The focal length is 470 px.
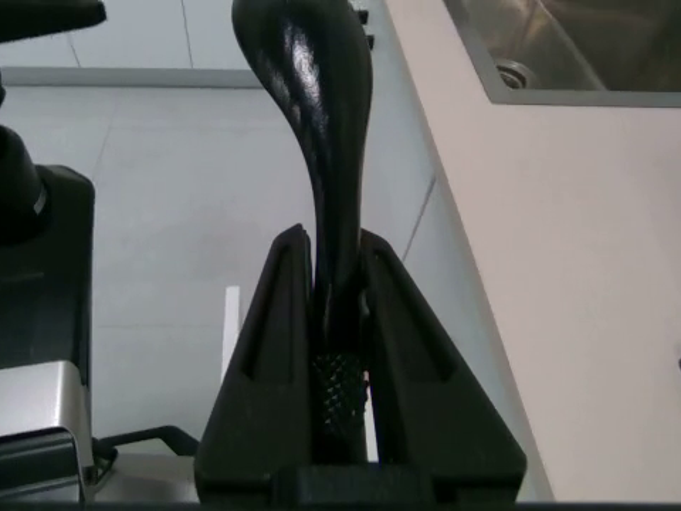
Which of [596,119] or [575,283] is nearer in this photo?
[575,283]

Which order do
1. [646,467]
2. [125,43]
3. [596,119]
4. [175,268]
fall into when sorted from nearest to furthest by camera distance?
[646,467], [596,119], [175,268], [125,43]

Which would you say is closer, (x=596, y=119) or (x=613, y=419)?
(x=613, y=419)

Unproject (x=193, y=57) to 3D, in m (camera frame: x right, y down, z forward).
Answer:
(-0.551, -0.740, 1.684)

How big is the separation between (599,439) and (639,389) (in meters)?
0.04

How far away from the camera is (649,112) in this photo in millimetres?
460

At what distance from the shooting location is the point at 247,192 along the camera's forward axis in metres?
1.43

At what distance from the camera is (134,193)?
4.781 feet

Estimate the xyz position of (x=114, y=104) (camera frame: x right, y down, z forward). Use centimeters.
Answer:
(-89.6, -59.7, 175.1)

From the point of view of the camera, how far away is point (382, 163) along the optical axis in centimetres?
72.9

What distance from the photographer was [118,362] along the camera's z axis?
1.12 m

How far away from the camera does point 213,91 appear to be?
175.3 cm

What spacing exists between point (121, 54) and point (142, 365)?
1.21 metres

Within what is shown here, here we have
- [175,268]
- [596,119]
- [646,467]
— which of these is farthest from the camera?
[175,268]

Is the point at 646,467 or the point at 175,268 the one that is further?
the point at 175,268

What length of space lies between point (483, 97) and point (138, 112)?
5.264 ft

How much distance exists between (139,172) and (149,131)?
213mm

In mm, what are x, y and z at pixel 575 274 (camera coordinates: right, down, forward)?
(159, 13, 331)

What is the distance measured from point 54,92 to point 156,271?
1139 mm

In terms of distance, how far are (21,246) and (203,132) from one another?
1324 millimetres

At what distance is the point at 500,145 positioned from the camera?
0.41 meters

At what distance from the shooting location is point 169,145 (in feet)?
5.20

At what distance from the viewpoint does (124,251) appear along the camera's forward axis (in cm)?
132.2
